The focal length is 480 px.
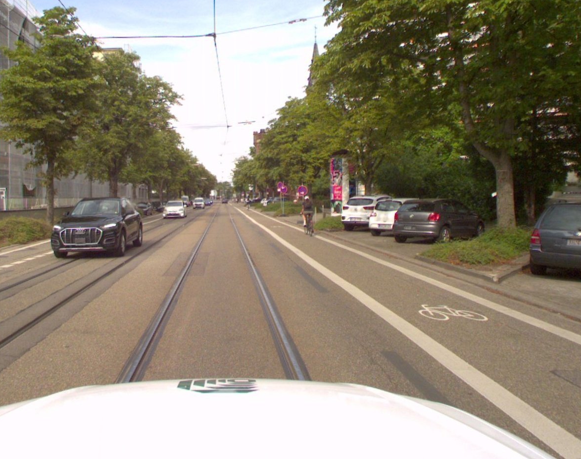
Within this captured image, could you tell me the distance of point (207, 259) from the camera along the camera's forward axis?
1200 cm

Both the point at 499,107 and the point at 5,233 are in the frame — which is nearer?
the point at 499,107

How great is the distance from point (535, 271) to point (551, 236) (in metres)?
1.03

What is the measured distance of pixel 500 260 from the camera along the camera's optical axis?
1156 centimetres

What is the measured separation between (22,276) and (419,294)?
24.8 feet

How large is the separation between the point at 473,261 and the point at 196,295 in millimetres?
6453

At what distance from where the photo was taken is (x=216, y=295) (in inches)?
298

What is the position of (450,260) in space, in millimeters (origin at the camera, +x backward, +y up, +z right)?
(-11291, -631, 3319)

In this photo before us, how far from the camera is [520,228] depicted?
14.6 metres

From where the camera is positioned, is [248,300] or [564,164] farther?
[564,164]

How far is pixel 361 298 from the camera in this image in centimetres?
757

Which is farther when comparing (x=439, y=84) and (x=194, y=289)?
(x=439, y=84)

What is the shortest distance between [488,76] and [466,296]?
321 inches

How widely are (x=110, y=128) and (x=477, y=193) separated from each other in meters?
28.5

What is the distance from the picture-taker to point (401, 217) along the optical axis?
16.5m

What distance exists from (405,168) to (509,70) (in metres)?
20.2

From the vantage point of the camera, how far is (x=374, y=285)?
8.89 meters

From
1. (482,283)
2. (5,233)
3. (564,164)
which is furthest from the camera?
(564,164)

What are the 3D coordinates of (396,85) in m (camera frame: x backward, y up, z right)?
(-17.68, 5.08, 3.56)

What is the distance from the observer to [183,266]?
36.0ft

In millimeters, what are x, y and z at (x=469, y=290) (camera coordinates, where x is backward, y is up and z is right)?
(-8752, -973, 2865)

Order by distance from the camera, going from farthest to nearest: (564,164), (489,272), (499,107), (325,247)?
(564,164), (325,247), (499,107), (489,272)

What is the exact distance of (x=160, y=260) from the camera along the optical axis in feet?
38.7
